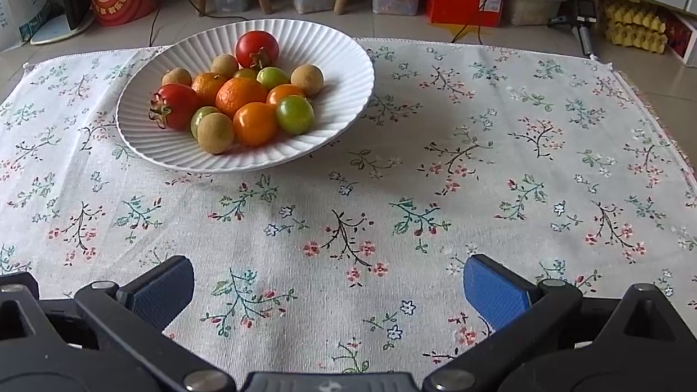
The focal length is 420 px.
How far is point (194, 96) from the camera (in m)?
0.30
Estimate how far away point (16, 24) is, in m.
1.17
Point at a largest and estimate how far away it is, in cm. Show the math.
Pixel: (241, 96)
Edges: (216, 106), (259, 83)
Apparent span = sqrt((259 - 216)**2 + (106 - 83)**2) = 49 px
Actual span ~ 3.7 cm
Distance from the camera = focal length * actual span / apparent span = 420 * 3.7 / 49 = 31.7 cm
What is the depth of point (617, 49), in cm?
114.4
